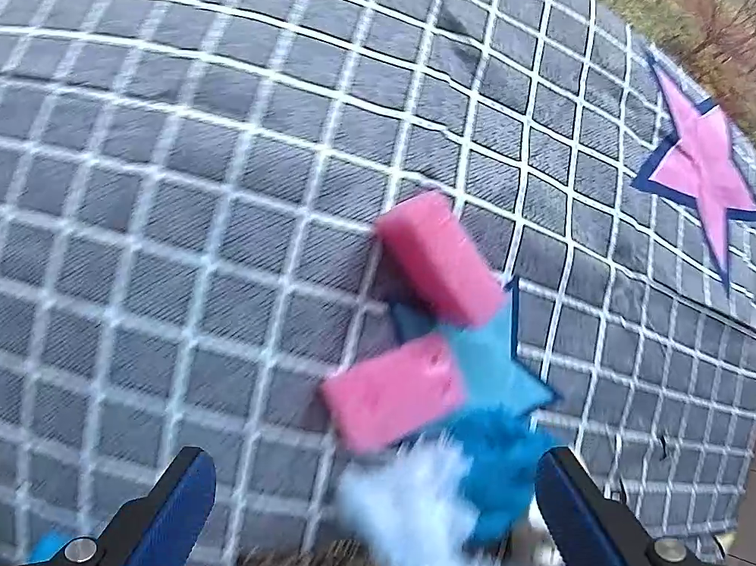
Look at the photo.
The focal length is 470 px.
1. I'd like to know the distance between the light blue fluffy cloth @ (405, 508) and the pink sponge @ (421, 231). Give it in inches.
5.3 inches.
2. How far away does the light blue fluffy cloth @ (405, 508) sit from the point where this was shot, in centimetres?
20.9 centimetres.
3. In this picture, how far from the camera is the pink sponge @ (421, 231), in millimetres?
225 millimetres.
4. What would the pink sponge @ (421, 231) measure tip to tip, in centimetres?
7.3 centimetres.
